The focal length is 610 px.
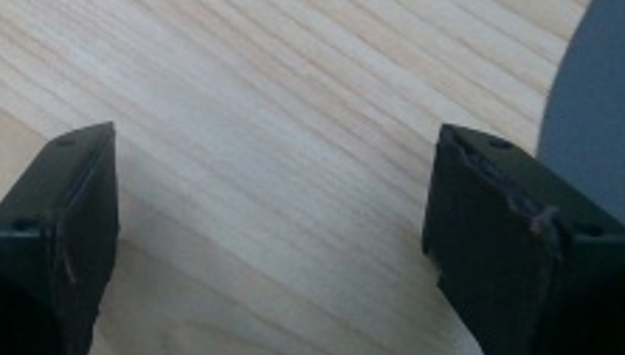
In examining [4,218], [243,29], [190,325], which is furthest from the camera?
[243,29]

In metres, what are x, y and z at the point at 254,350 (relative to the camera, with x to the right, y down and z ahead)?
(-0.010, 0.028, 0.102)

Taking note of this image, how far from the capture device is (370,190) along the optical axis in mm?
119

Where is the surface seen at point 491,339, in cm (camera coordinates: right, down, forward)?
(2.2, 2.0, 8.3)

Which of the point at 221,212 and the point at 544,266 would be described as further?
the point at 221,212

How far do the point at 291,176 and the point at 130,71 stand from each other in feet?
0.13

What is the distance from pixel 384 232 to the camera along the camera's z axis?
115mm

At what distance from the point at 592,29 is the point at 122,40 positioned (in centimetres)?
10.2

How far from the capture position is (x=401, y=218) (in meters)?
0.12

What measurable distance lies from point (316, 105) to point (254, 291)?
40 millimetres

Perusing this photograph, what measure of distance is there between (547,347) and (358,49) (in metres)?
0.08

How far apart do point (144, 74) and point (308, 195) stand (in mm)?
42

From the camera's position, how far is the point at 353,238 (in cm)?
11.4

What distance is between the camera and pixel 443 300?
0.11 metres

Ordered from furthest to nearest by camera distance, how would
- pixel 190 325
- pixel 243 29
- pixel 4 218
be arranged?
pixel 243 29 > pixel 190 325 > pixel 4 218

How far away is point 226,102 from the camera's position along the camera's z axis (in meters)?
0.12

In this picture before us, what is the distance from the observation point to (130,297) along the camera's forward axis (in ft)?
0.34

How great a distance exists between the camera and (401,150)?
123 mm

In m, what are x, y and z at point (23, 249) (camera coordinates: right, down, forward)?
(-0.031, 0.008, 0.062)

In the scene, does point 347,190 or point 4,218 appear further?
point 347,190

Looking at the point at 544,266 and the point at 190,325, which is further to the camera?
the point at 190,325

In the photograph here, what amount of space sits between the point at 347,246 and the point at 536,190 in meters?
0.04

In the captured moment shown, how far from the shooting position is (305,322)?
10.6 centimetres
